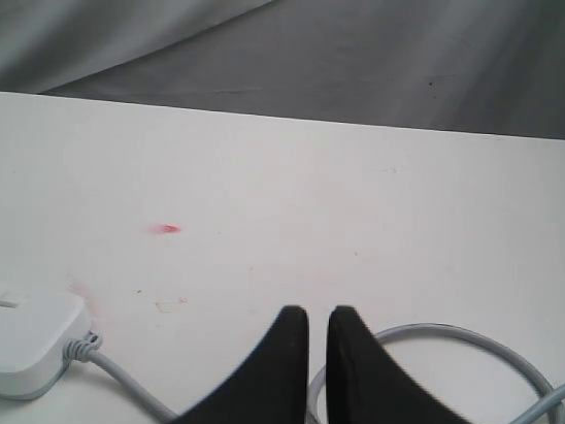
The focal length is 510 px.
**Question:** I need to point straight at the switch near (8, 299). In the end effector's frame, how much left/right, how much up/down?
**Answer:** left: 19.9 cm, down: 9.0 cm

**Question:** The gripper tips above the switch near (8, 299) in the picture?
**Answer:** no

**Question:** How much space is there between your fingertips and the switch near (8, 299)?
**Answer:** 29.8 cm

